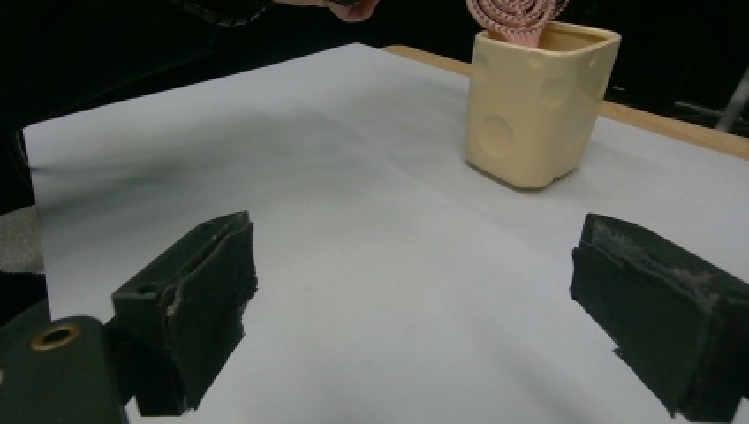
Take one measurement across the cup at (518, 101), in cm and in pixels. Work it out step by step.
Physical size ≈ 9.7 cm
Edge pixels: (469, 93), (596, 114)
Apparent size = √((596 − 469)² + (114 − 93)²) = 129 px
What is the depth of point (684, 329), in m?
0.062
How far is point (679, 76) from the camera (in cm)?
146.8
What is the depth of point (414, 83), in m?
0.518
